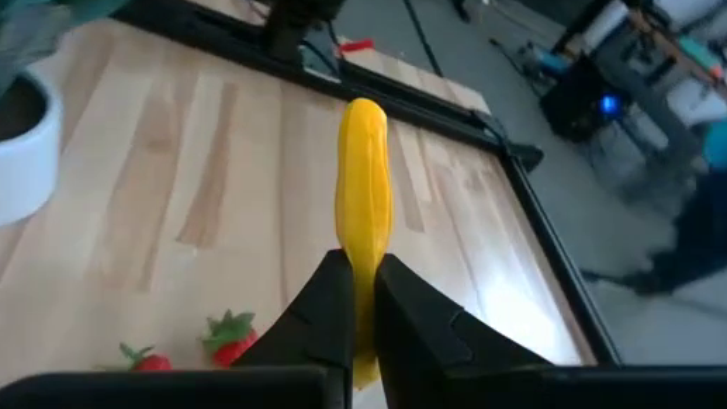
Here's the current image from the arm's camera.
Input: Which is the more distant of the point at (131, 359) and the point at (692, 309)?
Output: point at (692, 309)
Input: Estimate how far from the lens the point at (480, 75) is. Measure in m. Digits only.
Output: 3.38
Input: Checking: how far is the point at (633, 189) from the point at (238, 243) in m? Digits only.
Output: 3.55
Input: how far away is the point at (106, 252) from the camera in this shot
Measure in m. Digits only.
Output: 0.31
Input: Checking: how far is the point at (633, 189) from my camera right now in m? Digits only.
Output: 3.32
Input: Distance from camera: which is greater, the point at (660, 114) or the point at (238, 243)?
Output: point at (660, 114)
